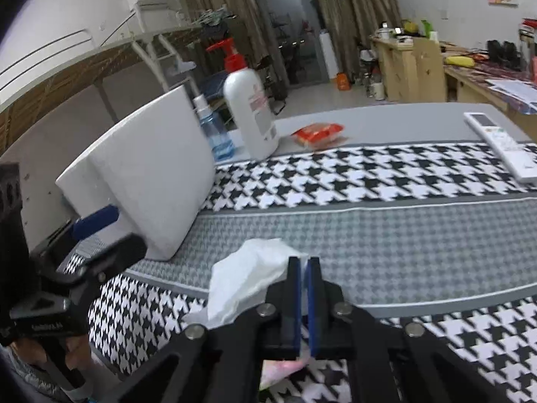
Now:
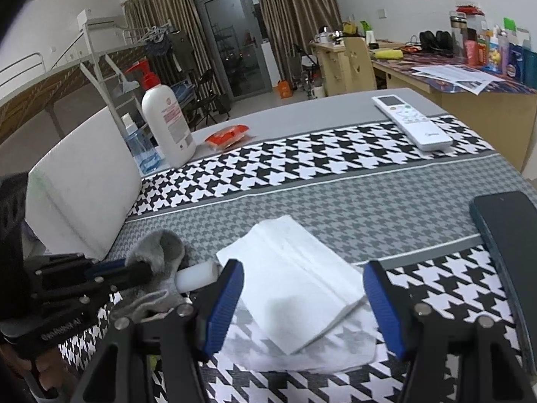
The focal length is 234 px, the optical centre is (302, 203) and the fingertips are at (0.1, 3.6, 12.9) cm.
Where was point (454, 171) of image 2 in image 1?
out of view
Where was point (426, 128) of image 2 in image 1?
[523, 159]
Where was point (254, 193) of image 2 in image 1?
[367, 207]
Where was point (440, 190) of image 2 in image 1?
[536, 227]
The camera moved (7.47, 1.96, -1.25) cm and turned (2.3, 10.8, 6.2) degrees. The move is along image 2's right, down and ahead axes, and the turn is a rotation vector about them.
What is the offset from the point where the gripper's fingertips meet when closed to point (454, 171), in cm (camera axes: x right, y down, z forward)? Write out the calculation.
In image 1: out of view, so can't triangulate
Depth ≈ 21.5 cm
Right of the camera ≈ 16.7 cm
Down from the camera ≈ -3.5 cm
From the fingertips = (right, down, depth) - fingertips = (16.7, -3.5, 21.5) - (0.1, 3.6, 12.9) = (16.6, -7.1, 8.6) cm
Would the fingertips close on that exact spot? no
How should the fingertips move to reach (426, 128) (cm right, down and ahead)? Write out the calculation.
In image 1: (523, 159)
Lens distortion: too large to triangulate
Depth ≈ 25.5 cm
Right of the camera ≈ 15.8 cm
Down from the camera ≈ -9.5 cm
From the fingertips = (right, down, depth) - fingertips = (15.8, -9.5, 25.5) - (0.1, 3.6, 12.9) = (15.7, -13.1, 12.6) cm
Would the fingertips close on that exact spot? no
